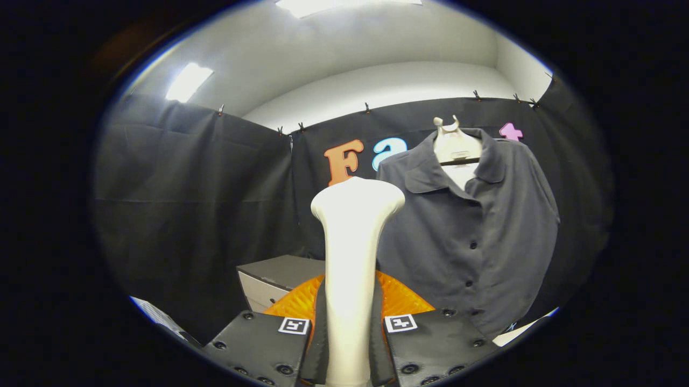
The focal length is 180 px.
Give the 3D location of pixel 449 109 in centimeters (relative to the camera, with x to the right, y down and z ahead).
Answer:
(67.4, -70.0, 89.1)

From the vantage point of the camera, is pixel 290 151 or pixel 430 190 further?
pixel 290 151

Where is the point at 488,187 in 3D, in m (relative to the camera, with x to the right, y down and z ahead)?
(0.298, -0.031, 0.289)

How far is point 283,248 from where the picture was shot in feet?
3.699

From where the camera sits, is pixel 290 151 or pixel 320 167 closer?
pixel 320 167

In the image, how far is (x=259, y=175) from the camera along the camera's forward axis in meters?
1.070

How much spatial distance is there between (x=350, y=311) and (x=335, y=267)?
0.037 meters

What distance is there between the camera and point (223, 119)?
2.653 ft

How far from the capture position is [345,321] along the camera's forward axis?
79mm

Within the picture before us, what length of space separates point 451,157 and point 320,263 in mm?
665

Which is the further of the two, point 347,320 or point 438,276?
point 438,276

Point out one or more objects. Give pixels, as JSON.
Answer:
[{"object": "white hanger-form", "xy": [455, 143]}]

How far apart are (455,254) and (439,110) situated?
110.3 centimetres

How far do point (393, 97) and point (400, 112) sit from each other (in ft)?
3.237

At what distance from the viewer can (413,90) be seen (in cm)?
163.4

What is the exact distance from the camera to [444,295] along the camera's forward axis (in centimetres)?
29.1

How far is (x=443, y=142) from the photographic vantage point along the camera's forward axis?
0.376 metres

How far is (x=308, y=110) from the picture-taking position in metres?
2.134
